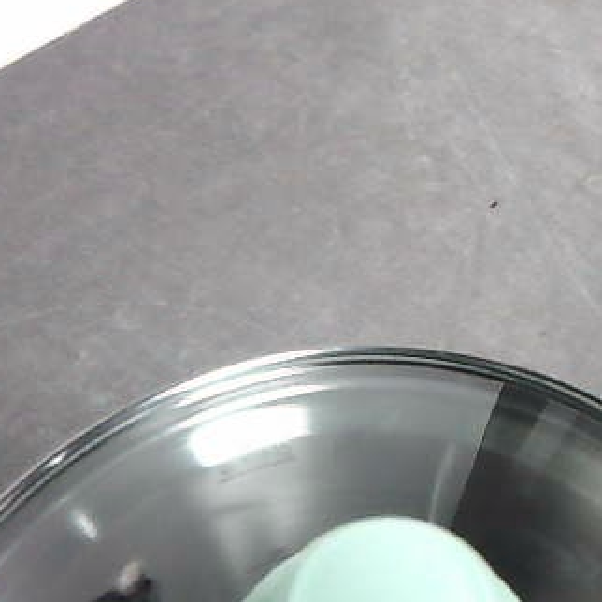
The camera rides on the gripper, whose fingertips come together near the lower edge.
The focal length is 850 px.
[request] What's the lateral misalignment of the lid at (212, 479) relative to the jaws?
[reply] left: 4.1 cm
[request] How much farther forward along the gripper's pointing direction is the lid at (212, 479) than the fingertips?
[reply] 5.0 cm
